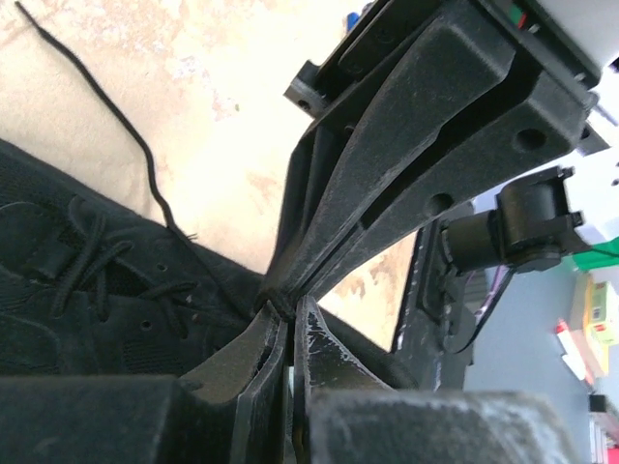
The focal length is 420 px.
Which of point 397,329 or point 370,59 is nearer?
point 370,59

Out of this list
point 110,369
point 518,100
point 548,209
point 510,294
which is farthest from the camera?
point 510,294

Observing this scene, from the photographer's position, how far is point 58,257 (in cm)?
15.3

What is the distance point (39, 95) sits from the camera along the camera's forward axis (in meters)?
0.23

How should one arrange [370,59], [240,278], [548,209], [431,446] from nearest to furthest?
[431,446]
[370,59]
[240,278]
[548,209]

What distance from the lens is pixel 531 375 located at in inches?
22.16

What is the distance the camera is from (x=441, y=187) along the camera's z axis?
129 millimetres

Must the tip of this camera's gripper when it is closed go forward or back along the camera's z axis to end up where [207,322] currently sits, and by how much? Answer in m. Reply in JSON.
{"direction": "forward", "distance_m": 0.020}

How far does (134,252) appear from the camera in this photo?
16.8 cm

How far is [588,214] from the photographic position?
13.75 inches

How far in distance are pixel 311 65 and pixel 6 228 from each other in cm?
13.1

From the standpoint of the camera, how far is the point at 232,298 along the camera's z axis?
0.17m

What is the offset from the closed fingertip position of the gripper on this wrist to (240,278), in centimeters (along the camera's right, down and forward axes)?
(-2.5, -0.6, 3.4)

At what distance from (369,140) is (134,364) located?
11.9 centimetres

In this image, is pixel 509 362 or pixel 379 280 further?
pixel 509 362

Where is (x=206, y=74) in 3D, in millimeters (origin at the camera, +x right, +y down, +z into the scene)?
(-77, -118, 313)

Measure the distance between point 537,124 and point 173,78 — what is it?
0.835 ft

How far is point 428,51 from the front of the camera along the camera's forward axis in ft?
0.33

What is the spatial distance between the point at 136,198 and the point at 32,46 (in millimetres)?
99

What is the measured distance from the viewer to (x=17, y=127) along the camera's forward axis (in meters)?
0.22

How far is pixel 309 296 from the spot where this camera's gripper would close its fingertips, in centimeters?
0.9

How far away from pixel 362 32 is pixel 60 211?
12.8 centimetres

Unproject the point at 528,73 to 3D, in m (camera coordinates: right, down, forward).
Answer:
(0.057, -0.041, 0.107)

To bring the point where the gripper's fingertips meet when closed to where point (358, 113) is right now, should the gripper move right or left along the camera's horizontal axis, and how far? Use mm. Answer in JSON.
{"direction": "right", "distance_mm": 23}

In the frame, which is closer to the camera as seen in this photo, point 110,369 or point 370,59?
point 370,59

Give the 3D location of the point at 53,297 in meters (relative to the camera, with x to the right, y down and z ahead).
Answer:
(-0.091, 0.023, 0.148)

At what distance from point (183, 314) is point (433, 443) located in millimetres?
149
